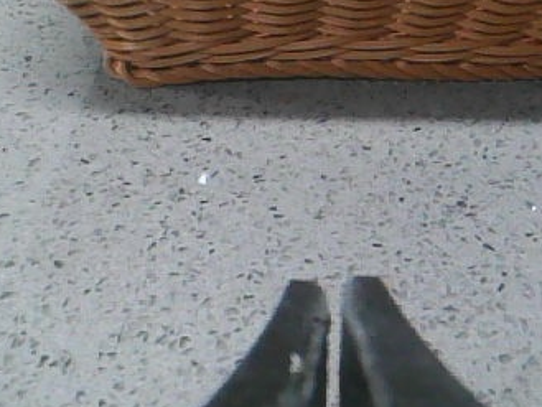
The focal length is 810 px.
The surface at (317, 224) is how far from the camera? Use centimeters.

20.4 centimeters

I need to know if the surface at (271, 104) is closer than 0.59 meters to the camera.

yes

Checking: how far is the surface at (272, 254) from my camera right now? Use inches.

7.7 inches

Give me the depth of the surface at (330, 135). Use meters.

0.233 meters

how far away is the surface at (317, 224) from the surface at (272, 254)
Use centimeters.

1.5 centimeters

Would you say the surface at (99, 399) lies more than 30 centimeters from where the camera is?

no

